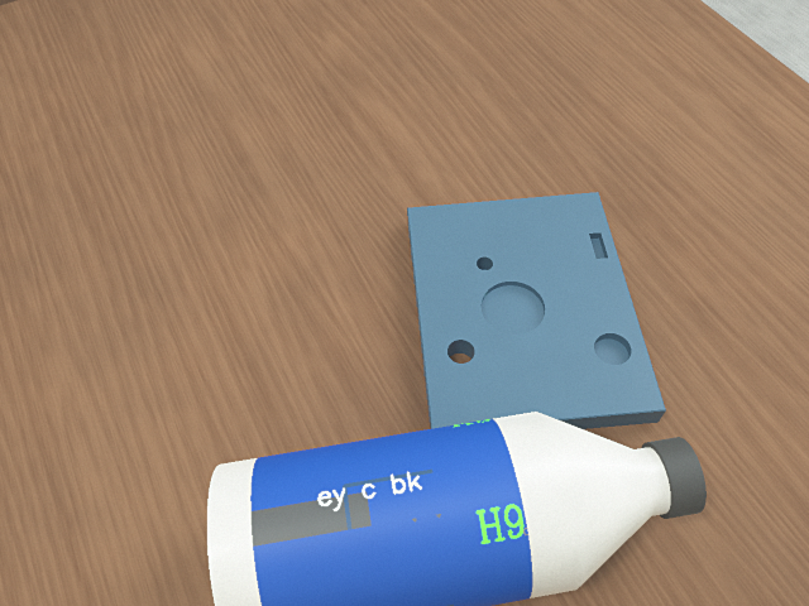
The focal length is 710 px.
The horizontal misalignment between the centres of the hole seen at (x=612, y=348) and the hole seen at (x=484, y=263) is 7.7cm.
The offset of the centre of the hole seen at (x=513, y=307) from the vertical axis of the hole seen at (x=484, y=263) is 3.0cm.
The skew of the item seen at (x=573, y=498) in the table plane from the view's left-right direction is 9 deg.
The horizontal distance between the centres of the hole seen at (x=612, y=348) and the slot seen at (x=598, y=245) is 6.2cm.
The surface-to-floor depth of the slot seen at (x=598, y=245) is 0.5cm.
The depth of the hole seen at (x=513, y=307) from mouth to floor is 0.4cm.
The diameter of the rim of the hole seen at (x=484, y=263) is 0.9cm.
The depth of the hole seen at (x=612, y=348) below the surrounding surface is 0.5cm.
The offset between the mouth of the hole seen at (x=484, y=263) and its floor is 1.1cm.
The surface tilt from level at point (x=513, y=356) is 0 deg.
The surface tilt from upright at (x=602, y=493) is 55 deg.
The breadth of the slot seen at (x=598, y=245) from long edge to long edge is 0.6cm.
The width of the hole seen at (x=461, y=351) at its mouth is 1.3cm.
